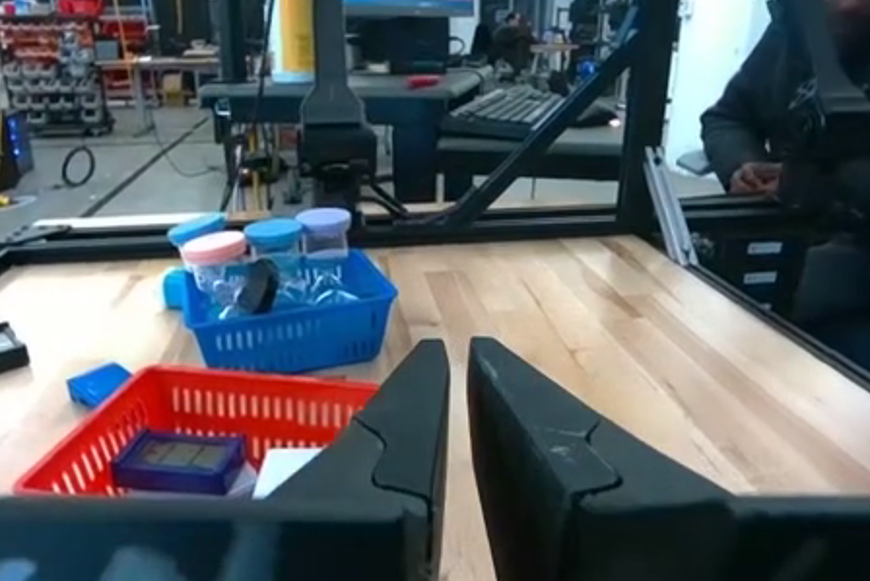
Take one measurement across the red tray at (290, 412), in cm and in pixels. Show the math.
Physical span ≈ 15.8 cm
Opposite edges: (57, 446), (371, 384)
Span in pixels = √((371 − 57)² + (446 − 384)²) = 320 px
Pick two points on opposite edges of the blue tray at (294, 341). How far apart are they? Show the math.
Physical span ≈ 14.2 cm
Opposite edges: (194, 334), (393, 300)
Span in pixels = √((393 − 194)² + (334 − 300)²) = 202 px
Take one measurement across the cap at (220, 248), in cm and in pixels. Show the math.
Physical span ≈ 4.4 cm
Opposite edges: (181, 256), (246, 243)
Span in pixels = √((246 − 181)² + (256 − 243)²) = 66 px
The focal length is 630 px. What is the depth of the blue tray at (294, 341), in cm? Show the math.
Depth = focal length × physical span ÷ span in pixels = 630 × 14.2 ÷ 202 = 44.3 cm
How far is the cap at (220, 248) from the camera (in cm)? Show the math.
Depth = focal length × physical span ÷ span in pixels = 630 × 4.4 ÷ 66 = 42.0 cm
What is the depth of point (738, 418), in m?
0.41
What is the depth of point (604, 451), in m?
0.07
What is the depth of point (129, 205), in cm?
369.2
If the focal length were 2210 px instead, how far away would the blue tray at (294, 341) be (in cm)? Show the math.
Depth = focal length × physical span ÷ span in pixels = 2210 × 14.2 ÷ 202 = 155.4 cm
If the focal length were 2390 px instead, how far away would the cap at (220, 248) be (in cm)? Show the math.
Depth = focal length × physical span ÷ span in pixels = 2390 × 4.4 ÷ 66 = 159.3 cm
